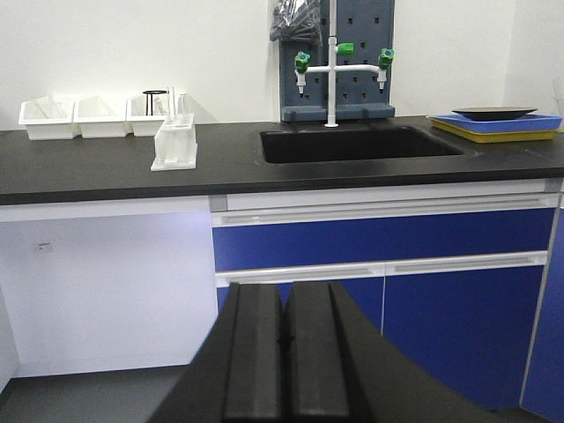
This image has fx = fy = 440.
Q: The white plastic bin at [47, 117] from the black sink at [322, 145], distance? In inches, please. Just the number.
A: 34.9
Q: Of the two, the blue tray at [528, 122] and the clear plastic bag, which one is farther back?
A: clear plastic bag
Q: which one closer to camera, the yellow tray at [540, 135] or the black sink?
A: yellow tray
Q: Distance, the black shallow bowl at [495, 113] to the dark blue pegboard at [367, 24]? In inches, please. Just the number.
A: 22.0
